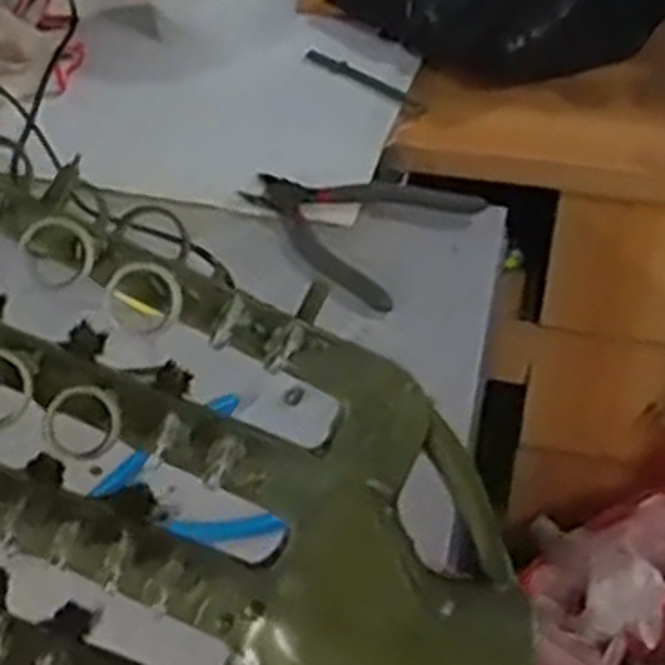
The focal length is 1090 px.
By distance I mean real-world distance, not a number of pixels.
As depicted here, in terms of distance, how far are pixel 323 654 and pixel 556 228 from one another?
24.64 inches

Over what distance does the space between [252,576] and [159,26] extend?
0.773 meters

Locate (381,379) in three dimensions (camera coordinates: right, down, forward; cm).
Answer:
(1.5, 1.5, 34.8)

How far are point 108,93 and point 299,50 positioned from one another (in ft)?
0.649

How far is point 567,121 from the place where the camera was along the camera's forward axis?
0.905m

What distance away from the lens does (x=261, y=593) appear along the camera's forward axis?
1.130 ft

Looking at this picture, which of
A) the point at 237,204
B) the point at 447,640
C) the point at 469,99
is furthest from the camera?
the point at 469,99

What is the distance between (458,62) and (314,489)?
2.338 ft

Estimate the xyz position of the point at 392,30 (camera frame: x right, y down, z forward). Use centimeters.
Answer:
(5.6, -28.0, 99.5)

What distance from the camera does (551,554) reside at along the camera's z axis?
0.965 meters

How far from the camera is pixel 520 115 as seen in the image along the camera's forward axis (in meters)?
0.903

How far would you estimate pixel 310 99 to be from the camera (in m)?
0.916

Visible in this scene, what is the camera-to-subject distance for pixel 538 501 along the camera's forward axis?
1088mm

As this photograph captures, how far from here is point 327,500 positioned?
344 millimetres

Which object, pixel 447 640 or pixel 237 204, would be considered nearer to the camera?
pixel 447 640

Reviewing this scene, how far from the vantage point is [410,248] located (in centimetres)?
79.5

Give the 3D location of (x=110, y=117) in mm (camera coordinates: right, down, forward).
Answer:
(-183, -177, 880)

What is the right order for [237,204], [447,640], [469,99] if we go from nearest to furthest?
1. [447,640]
2. [237,204]
3. [469,99]

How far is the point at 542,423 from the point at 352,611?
2.434 ft

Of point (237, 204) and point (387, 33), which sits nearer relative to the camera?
point (237, 204)

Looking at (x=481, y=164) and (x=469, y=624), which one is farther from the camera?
(x=481, y=164)

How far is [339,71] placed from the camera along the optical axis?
0.969 m

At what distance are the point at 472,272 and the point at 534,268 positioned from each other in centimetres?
15.6
